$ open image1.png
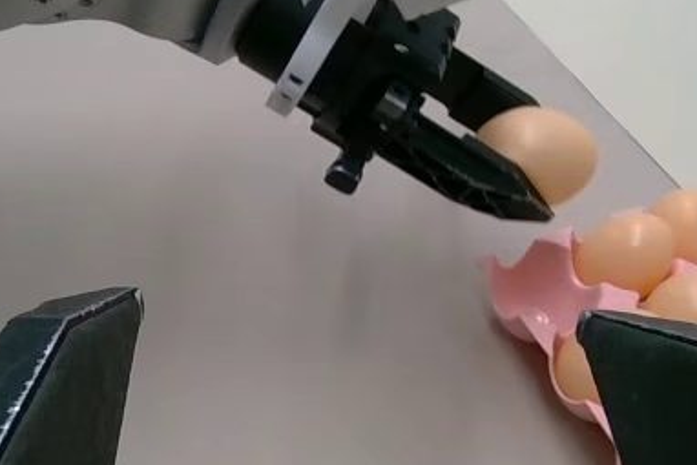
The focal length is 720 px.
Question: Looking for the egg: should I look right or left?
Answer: right

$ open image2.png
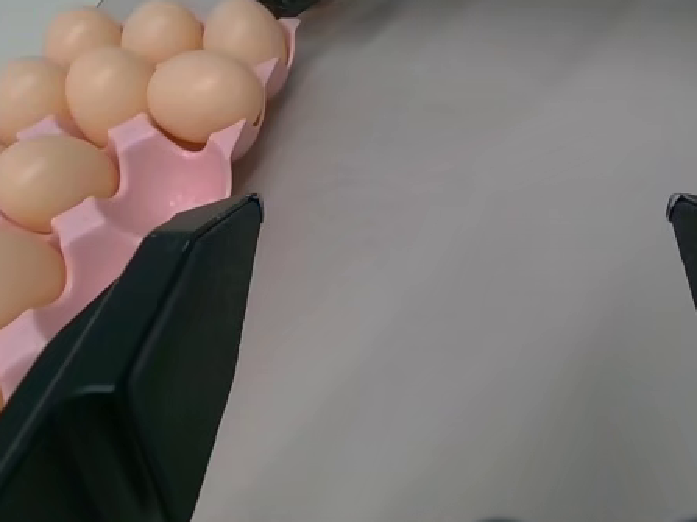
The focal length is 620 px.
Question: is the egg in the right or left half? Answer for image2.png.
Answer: left

